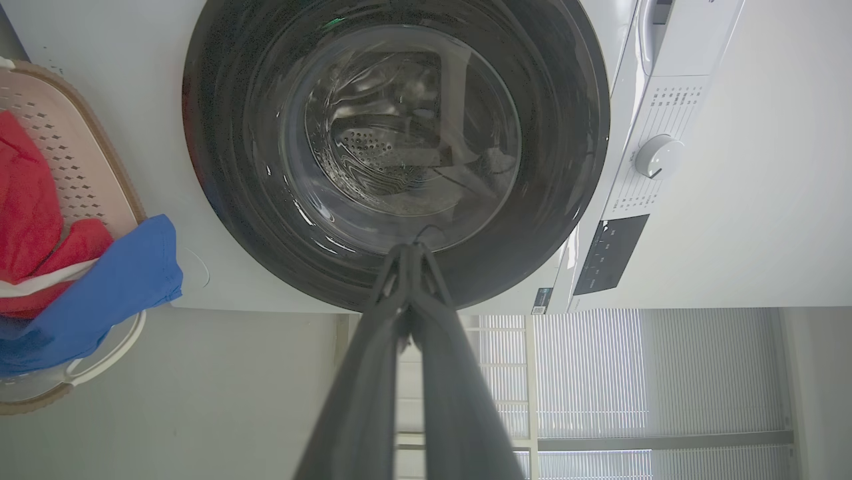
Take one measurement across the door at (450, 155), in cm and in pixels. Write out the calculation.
True span ≈ 49.0 cm
Opposite edges: (190, 155), (605, 155)
Span in the image = 605 − 190 = 415 px
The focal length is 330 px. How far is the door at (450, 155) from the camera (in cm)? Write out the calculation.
Depth = focal length × true span / span in the image = 330 × 49.0 / 415 = 39.0 cm
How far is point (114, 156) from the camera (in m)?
0.373
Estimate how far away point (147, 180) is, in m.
0.453
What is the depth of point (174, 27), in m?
0.347
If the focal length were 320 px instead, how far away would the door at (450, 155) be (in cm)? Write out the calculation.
Depth = focal length × true span / span in the image = 320 × 49.0 / 415 = 37.8 cm
